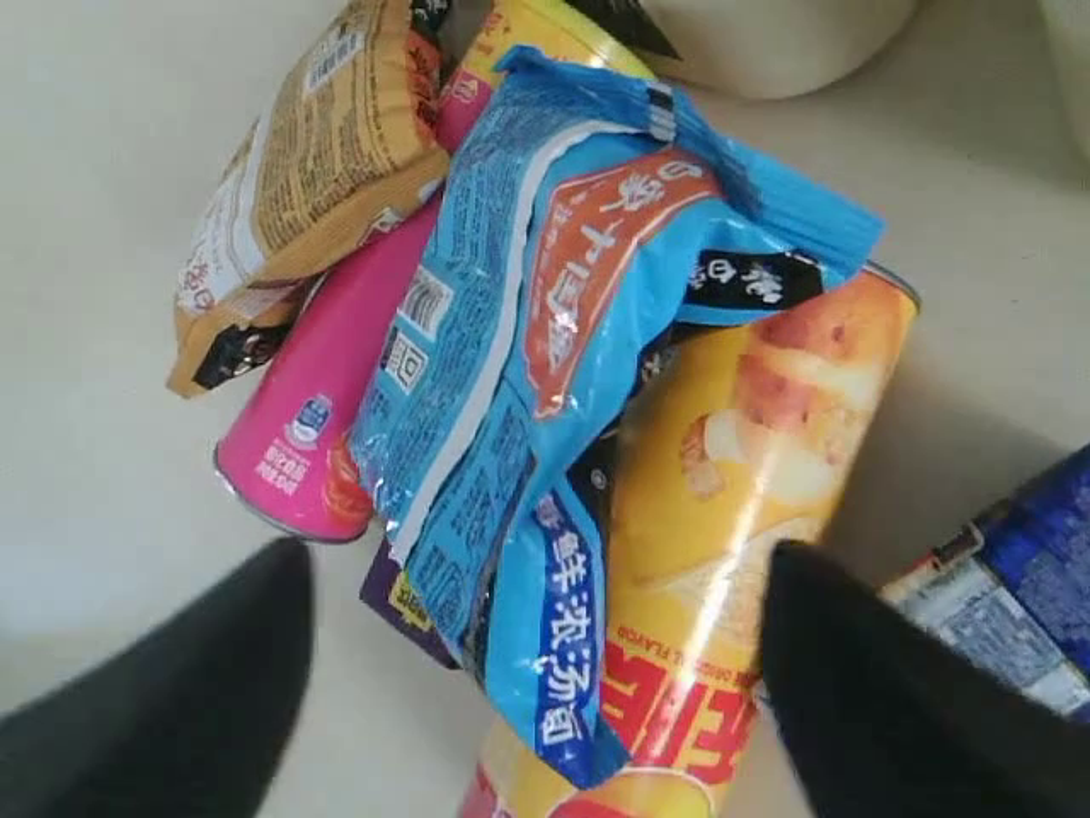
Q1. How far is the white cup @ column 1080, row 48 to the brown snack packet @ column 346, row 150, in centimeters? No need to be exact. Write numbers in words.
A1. twenty-one centimetres

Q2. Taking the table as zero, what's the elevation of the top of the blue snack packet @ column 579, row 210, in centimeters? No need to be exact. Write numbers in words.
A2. thirteen centimetres

